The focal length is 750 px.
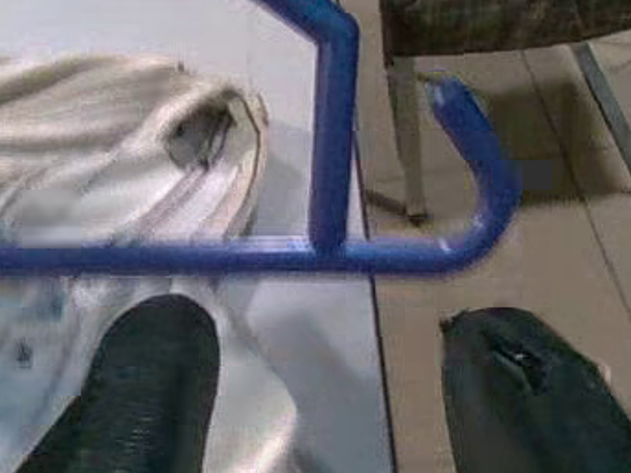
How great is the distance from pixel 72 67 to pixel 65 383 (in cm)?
15.8

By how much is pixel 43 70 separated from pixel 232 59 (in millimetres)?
88

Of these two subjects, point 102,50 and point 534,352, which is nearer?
point 534,352

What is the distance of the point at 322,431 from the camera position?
200mm

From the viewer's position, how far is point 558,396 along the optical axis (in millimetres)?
74

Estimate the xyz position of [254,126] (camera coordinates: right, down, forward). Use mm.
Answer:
(-22, -40, 277)

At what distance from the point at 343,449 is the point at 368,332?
3.9 centimetres

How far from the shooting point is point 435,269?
5.83 inches

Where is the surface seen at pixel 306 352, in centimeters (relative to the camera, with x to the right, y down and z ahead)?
(-0.3, 3.4, 21.9)

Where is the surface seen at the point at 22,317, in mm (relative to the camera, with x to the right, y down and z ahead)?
(-71, 20, 176)

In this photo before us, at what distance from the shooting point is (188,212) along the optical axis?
0.833ft

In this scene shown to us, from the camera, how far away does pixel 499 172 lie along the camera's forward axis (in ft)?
0.47

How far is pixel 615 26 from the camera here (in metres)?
0.96

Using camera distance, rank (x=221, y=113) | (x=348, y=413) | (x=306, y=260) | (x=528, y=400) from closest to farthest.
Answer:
(x=528, y=400), (x=306, y=260), (x=348, y=413), (x=221, y=113)

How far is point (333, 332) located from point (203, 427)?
145mm

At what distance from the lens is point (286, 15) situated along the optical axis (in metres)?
0.13

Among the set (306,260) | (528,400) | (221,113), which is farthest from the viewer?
(221,113)

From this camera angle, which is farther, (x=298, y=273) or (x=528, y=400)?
(x=298, y=273)

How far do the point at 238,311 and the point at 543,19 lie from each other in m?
0.84

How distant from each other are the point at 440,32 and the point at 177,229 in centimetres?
80.0

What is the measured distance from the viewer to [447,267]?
148 millimetres

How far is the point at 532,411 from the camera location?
0.07m

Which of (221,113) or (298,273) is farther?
(221,113)
